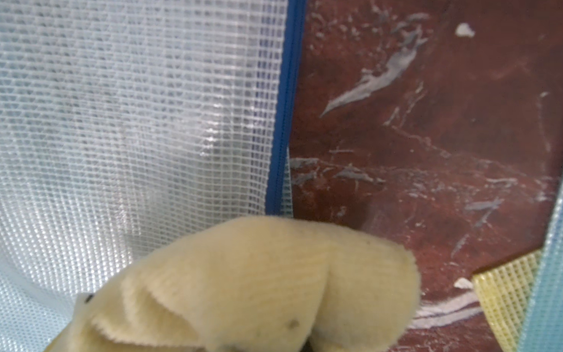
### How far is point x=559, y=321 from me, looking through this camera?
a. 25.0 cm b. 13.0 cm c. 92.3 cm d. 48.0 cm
b.

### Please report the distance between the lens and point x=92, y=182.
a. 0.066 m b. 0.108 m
b.

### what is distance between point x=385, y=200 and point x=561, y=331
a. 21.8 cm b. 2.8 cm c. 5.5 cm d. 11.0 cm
d.

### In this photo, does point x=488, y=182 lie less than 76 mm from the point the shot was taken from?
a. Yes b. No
b.

